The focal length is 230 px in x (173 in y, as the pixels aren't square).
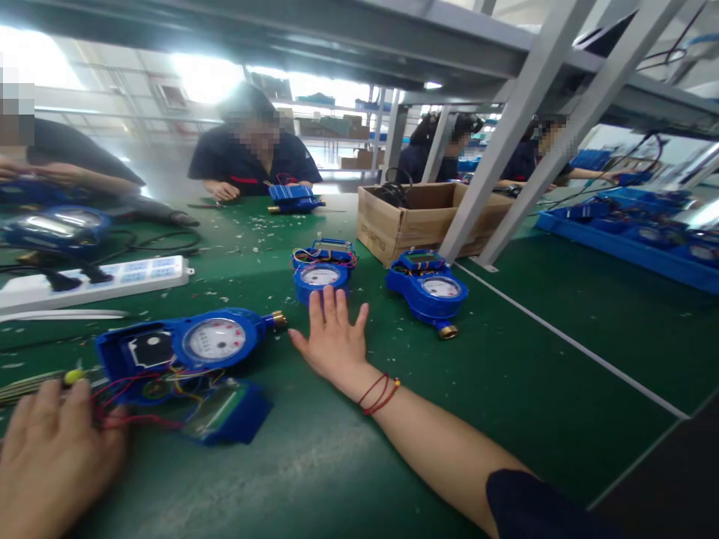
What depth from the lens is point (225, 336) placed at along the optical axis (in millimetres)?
287

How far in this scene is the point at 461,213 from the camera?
0.428m

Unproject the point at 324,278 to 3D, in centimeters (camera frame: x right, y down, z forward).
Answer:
(-5.7, 2.0, 38.6)

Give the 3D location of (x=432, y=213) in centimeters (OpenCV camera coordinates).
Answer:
(14.1, -14.4, 43.6)

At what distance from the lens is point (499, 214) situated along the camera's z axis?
21.51 inches

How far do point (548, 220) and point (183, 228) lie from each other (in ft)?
3.892

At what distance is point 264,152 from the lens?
88.8cm

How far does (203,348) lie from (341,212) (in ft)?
2.498

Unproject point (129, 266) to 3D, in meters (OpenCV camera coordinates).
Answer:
(-0.446, -0.008, 0.472)

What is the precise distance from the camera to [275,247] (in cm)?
61.8

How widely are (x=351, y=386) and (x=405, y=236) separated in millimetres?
354

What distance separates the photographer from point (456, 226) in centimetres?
44.7

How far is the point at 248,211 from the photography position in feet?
2.718

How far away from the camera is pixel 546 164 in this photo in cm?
39.6

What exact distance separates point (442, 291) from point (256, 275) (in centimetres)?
38.4

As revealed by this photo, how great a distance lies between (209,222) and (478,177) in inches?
29.40

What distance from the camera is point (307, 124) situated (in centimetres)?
358.4

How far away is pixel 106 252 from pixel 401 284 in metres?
0.656
